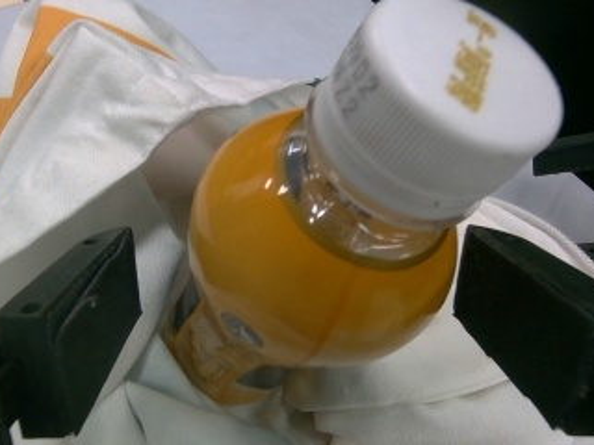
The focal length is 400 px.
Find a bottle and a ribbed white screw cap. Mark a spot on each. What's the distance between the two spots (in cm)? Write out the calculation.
Bottle: at (340, 186), depth ≈ 6.0 cm
Ribbed white screw cap: at (437, 102), depth ≈ 4.5 cm
Difference in the image plane ≈ 1.1 cm
Depth difference = 6.0 − 4.5 = 1.5 cm
Distance = √(difference in the image plane² + depth difference²) = √(1.1² + 1.5²) = 1.9 cm
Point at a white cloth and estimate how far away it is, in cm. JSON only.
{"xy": [106, 143], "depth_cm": 12.0}
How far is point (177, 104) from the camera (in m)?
0.118
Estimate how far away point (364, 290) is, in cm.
6.8
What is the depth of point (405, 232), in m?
0.063
